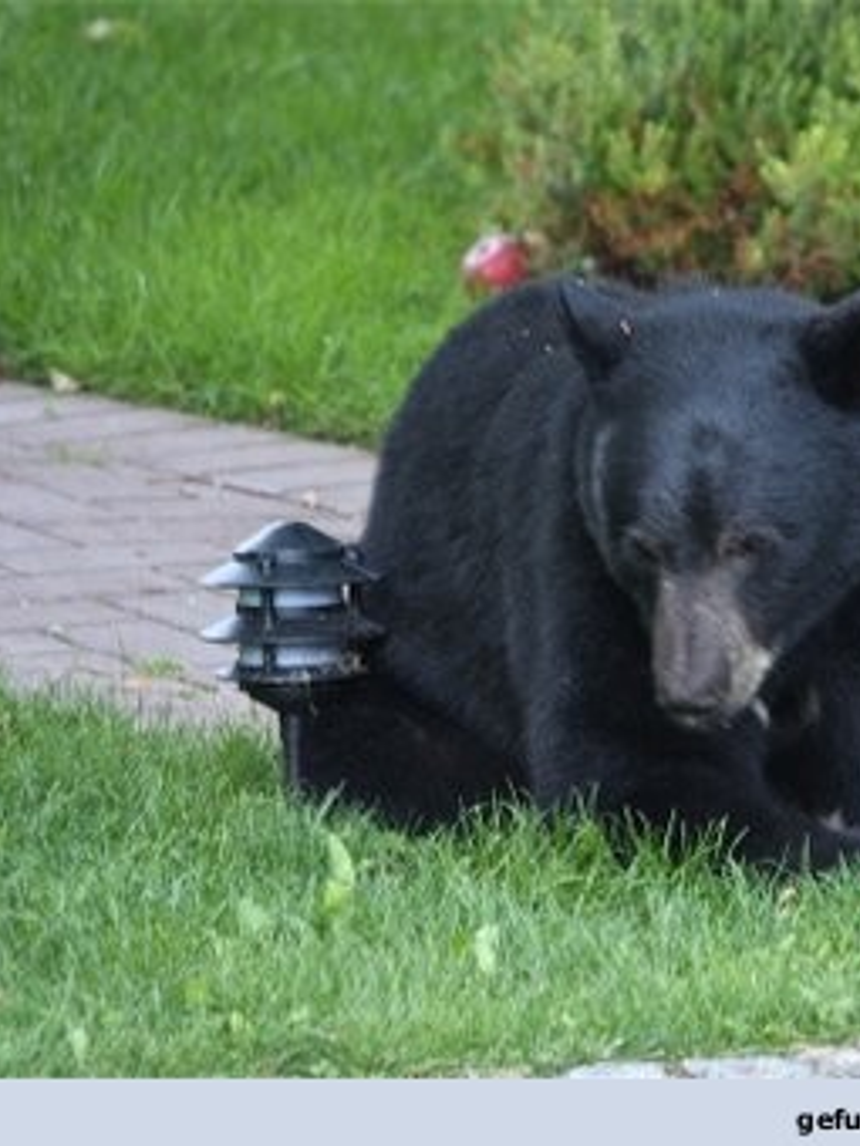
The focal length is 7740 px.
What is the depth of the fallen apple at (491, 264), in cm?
2118.7
